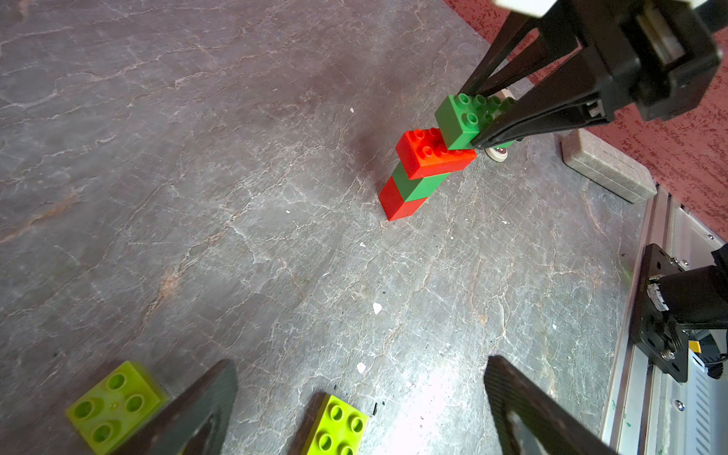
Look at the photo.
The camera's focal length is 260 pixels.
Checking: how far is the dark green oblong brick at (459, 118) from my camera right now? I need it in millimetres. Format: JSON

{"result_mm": 181}

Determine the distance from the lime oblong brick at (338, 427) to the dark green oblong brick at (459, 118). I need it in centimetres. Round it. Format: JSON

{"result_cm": 22}

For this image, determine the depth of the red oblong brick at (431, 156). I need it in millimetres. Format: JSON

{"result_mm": 199}

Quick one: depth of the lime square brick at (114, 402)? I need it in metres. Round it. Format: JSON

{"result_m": 0.14}

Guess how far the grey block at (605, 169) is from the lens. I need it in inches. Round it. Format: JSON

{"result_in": 17}

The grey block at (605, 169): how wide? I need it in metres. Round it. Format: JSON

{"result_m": 0.07}

